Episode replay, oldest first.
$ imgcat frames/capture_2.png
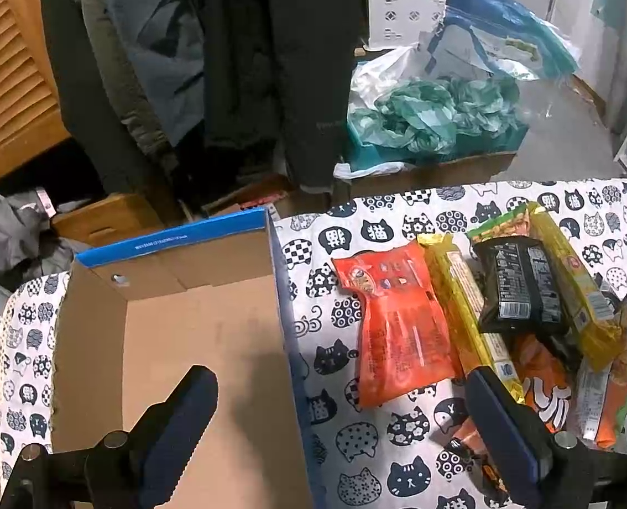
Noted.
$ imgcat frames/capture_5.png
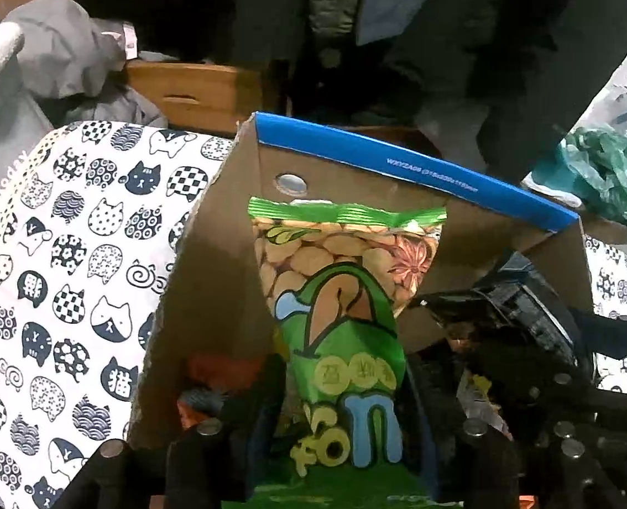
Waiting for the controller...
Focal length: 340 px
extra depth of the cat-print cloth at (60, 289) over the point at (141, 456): 0.167 meters.
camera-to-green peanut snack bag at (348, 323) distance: 0.104 meters.
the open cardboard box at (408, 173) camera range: 0.193 meters.
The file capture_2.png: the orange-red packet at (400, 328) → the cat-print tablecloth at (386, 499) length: 0.160 meters.
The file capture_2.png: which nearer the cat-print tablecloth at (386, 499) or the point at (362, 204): The cat-print tablecloth at (386, 499).
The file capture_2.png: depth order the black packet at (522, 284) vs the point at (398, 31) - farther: The point at (398, 31).
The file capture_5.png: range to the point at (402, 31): 0.398 meters.
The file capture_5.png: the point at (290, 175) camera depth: 0.226 meters.
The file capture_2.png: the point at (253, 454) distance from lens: 0.283 meters.
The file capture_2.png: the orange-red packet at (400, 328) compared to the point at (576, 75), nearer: The orange-red packet at (400, 328).
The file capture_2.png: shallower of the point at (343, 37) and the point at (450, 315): The point at (450, 315).
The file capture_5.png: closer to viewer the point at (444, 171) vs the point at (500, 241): The point at (444, 171).
